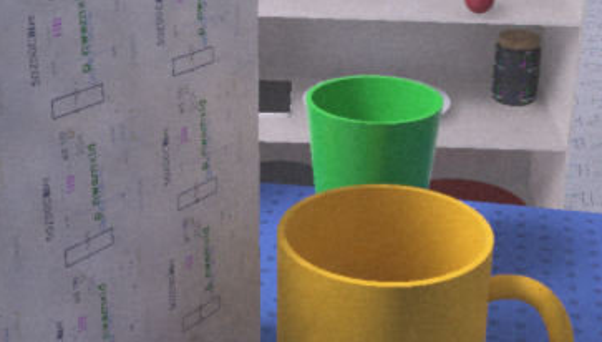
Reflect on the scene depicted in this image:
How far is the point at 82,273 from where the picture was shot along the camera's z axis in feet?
1.280

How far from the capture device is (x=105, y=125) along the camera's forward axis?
0.379 m

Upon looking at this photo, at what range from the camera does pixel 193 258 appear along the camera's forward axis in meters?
0.441

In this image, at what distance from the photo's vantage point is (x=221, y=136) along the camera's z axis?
43.5cm

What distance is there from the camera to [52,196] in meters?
0.368

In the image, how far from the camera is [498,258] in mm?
613

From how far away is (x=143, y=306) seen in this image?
1.390ft
